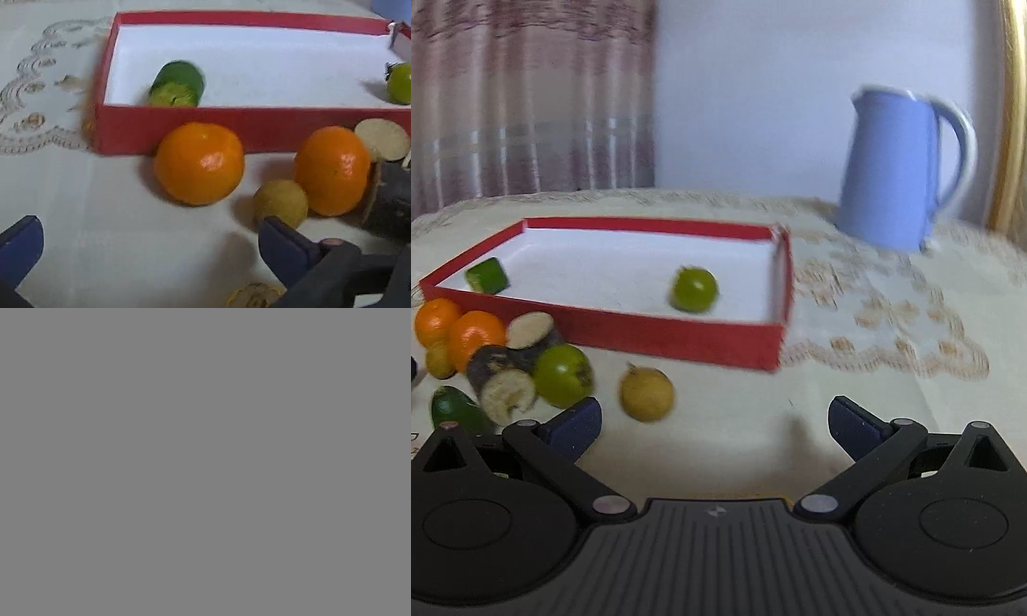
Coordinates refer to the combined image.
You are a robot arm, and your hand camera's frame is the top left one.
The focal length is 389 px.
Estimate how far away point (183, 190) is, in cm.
18.4
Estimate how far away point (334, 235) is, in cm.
17.1
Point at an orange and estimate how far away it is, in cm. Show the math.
Location: (198, 163)
Opposite edges: (152, 164), (245, 164)
Apparent size = 245 − 152 = 93 px
Physical size ≈ 4.6 cm
Distance = focal length × physical size ÷ apparent size = 389 × 4.6 ÷ 93 = 19.2 cm
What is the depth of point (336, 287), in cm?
7.5
